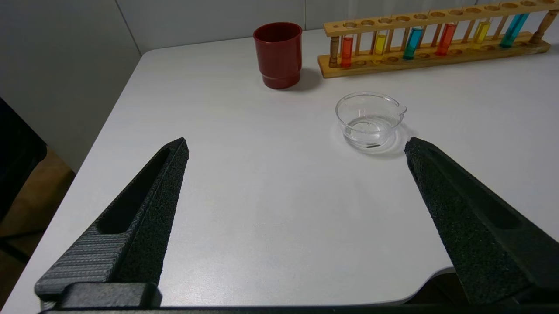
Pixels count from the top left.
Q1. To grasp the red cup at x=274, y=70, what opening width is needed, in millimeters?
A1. 72 mm.

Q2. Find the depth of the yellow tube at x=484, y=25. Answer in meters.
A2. 0.461 m.

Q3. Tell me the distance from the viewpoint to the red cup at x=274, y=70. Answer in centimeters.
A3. 47.4 cm.

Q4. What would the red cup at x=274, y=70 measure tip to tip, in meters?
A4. 0.114 m.

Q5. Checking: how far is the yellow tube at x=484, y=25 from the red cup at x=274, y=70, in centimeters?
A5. 35.5 cm.

